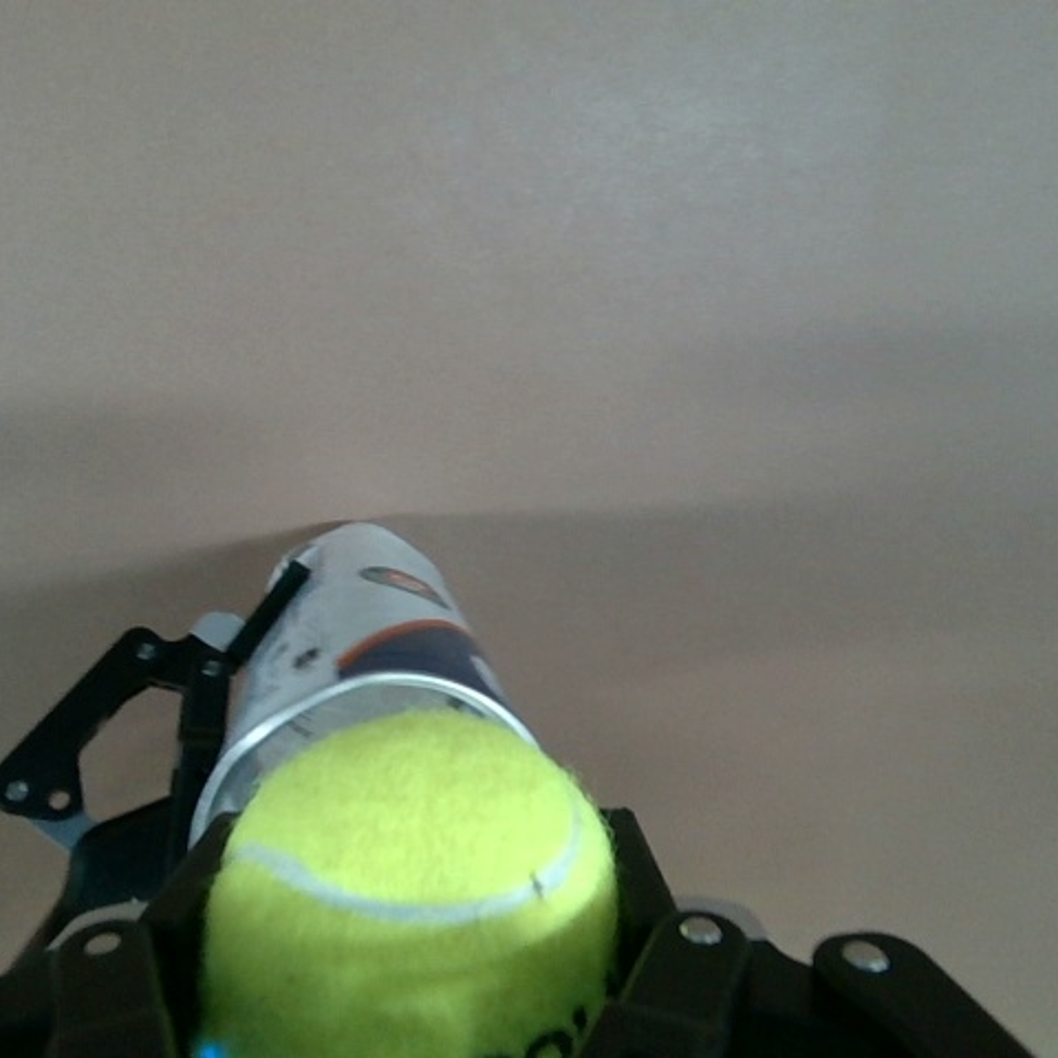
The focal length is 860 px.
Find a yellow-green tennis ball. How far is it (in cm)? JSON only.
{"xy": [415, 902], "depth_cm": 10.6}
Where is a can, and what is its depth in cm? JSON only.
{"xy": [375, 640], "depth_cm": 19.5}
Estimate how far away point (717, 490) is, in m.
0.391
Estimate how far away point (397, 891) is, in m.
0.107
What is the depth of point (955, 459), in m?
0.407
